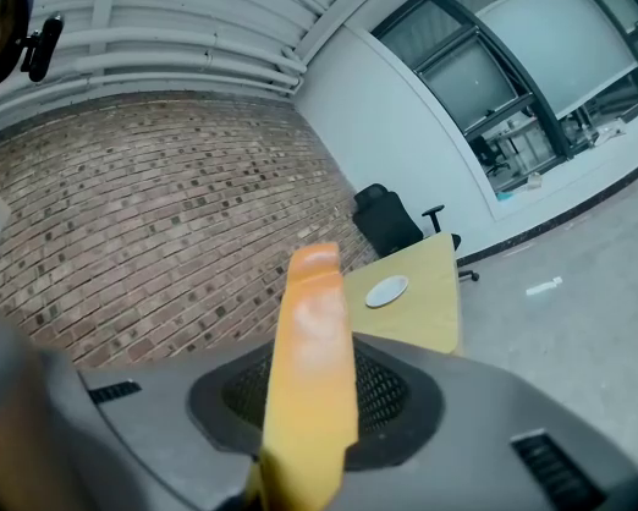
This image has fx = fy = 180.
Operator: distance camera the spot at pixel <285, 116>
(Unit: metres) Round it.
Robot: Looks like 1.64 metres.
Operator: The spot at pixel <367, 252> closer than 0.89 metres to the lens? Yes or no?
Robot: no
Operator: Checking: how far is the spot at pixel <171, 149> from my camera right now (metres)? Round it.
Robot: Approximately 0.80 metres.
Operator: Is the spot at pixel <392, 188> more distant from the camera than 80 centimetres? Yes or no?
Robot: yes
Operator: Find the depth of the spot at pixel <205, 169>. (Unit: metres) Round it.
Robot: Looks like 0.92 metres.
